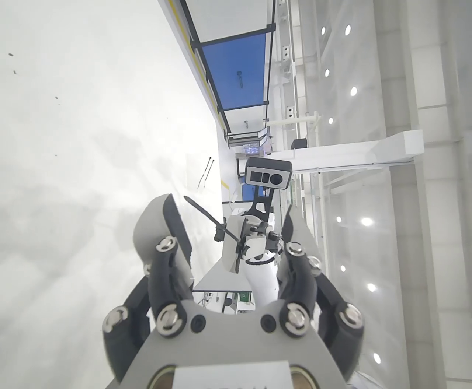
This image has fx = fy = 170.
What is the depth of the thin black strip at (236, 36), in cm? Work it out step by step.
True span ≈ 75.9 cm
Edges: (210, 45), (274, 25)
Span in the image = √((274 - 210)² + (45 - 25)²) = 67 px
Distance from the camera = focal length · true span / span in the image = 170 · 75.9 / 67 = 192.6 cm
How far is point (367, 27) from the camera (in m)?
2.831
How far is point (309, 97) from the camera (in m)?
4.326
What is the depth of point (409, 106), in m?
2.412
